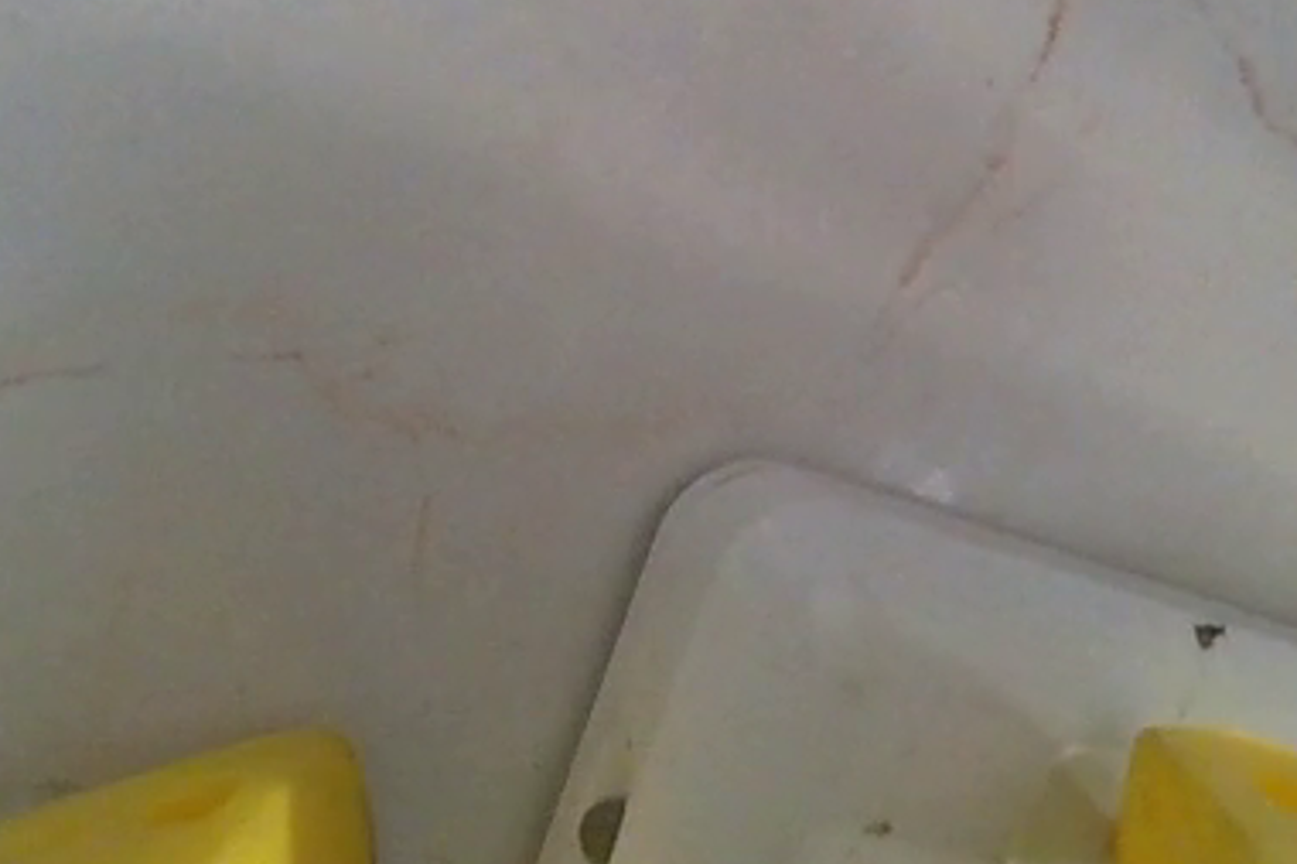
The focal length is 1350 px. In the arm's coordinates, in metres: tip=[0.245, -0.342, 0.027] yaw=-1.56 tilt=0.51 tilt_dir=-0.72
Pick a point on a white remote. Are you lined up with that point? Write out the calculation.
White remote: at (824, 746)
Spot straight below the gripper: (744, 798)
Offset right in the picture ≈ 0.004 m
Offset up in the picture ≈ 0.006 m
Picture right, in the arm's axes = (cos(yaw), sin(yaw)) = (cos(-1.56), sin(-1.56)) = (0.011, -1.000)
Picture up, in the arm's axes = (-sin(yaw), cos(yaw)) = (1.000, 0.011)
Move = offset right · picture right + offset up · picture up = 0.004 · (0.011, -1.000) + 0.006 · (1.000, 0.011) = (0.006, -0.004) m
Target = tip + move = (0.245, -0.342) + (0.006, -0.004) = (0.251, -0.346) m
Length of the move = √(0.006² + (-0.004)²) = 0.007 m
Lined up (within 0.02 m)? 0.007 < 0.02, so yes
